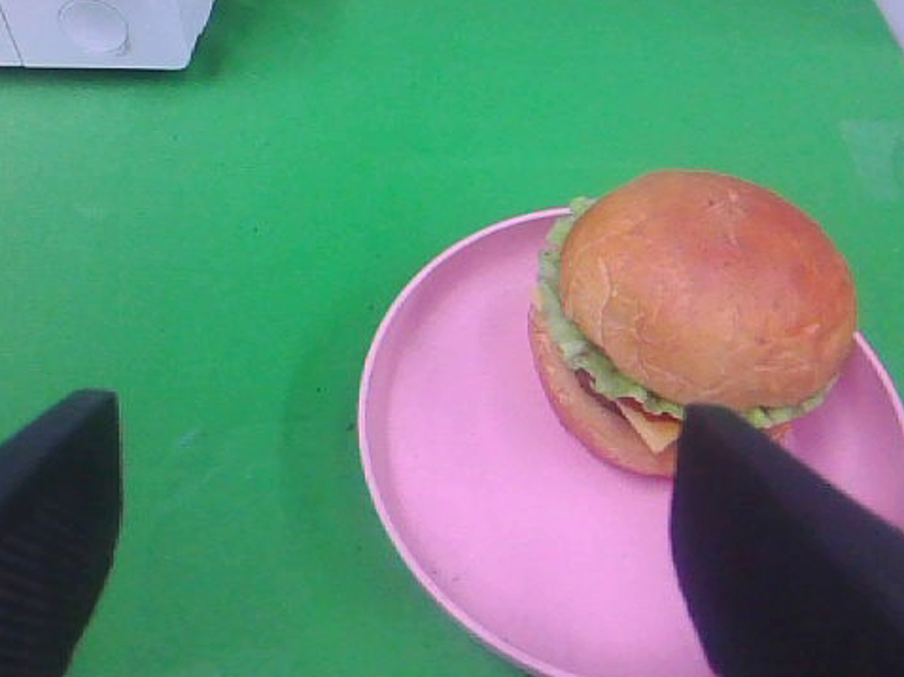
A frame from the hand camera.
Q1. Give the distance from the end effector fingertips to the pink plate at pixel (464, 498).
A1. 26.0 cm

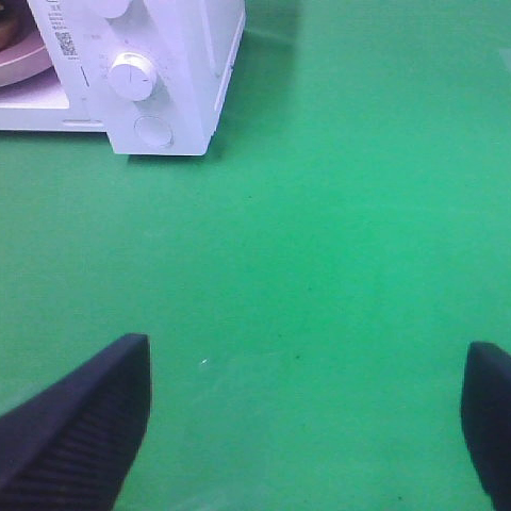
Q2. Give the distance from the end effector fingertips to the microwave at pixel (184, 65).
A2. 38.5 cm

